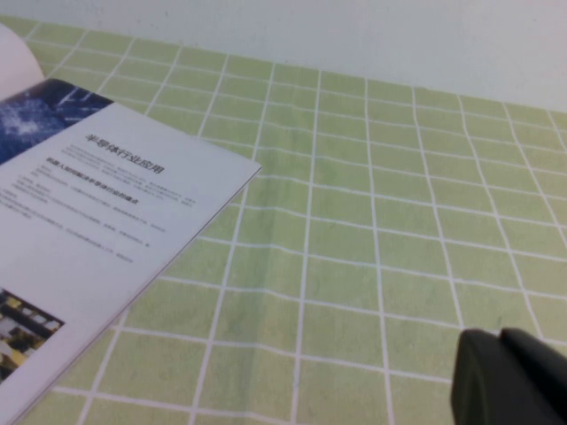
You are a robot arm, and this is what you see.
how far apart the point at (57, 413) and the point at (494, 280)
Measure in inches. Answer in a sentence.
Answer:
I'd say 10.8 inches.
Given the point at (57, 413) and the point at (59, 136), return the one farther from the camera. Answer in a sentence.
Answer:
The point at (59, 136) is more distant.
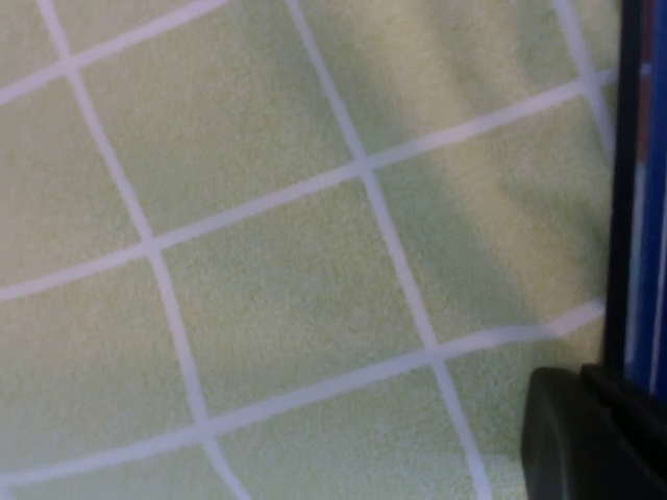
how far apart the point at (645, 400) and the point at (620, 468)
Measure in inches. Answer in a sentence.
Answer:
I'd say 0.9 inches.
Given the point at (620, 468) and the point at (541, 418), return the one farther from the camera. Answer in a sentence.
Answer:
The point at (541, 418) is more distant.
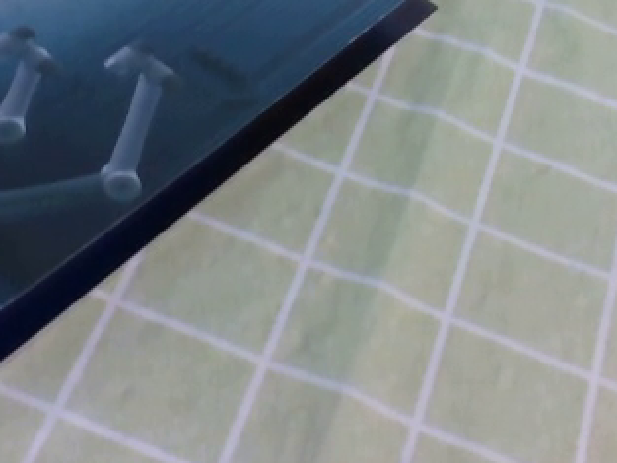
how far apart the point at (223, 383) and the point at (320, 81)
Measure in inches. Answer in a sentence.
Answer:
I'd say 5.1 inches.
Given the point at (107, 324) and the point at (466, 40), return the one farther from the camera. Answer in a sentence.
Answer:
The point at (466, 40) is more distant.
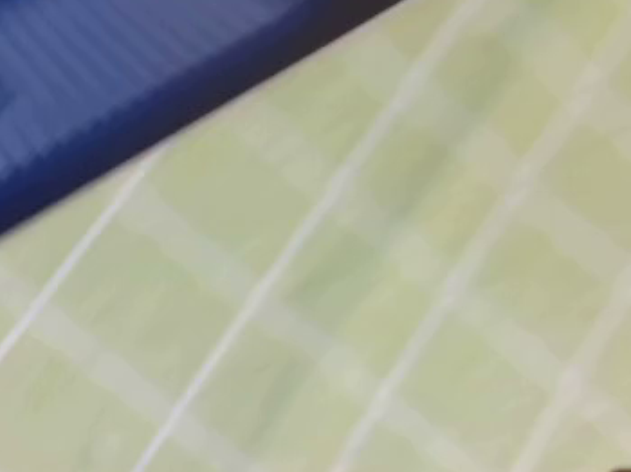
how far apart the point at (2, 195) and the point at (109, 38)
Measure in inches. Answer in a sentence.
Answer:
I'd say 2.2 inches.
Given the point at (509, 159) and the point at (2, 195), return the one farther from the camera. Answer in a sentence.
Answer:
The point at (509, 159) is more distant.
